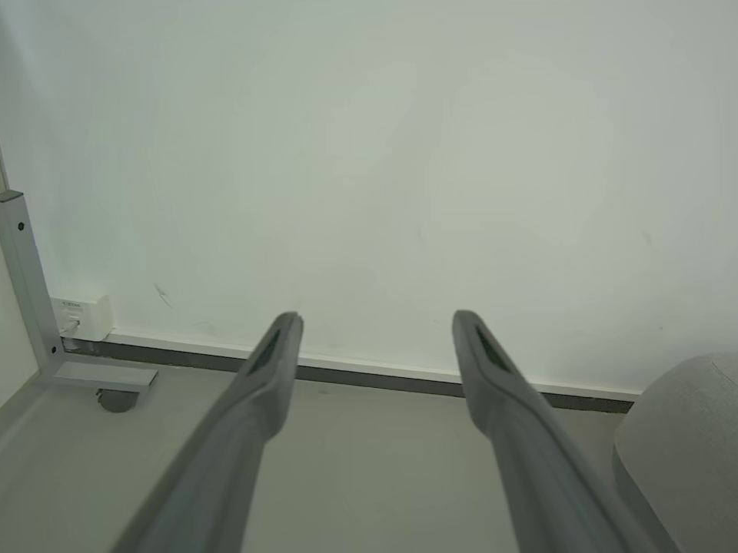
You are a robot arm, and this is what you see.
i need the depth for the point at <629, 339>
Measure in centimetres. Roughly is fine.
approximately 79 centimetres
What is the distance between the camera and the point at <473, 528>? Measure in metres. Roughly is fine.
approximately 0.58 metres
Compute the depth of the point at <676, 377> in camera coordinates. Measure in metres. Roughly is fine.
approximately 0.56 metres
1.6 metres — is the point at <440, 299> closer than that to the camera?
yes
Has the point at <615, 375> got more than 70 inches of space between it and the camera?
no
